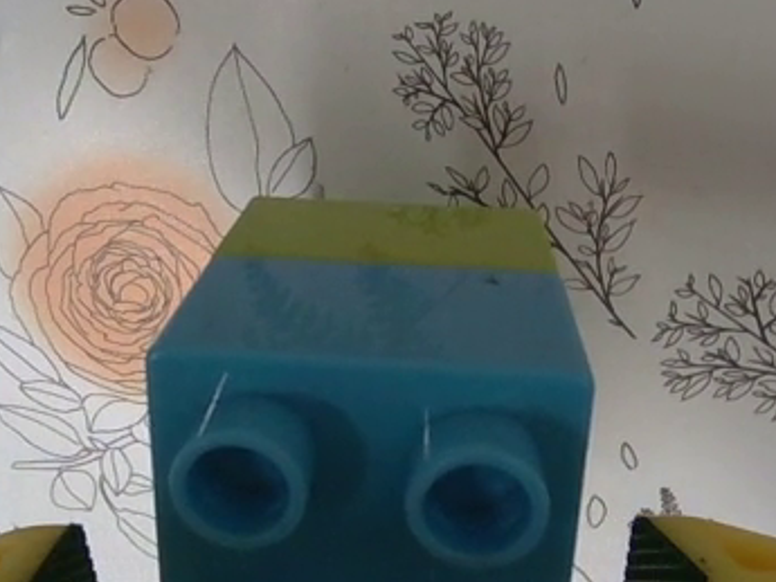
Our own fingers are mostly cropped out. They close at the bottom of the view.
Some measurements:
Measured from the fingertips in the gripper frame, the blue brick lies 1 mm right, 26 mm up and 21 mm back.
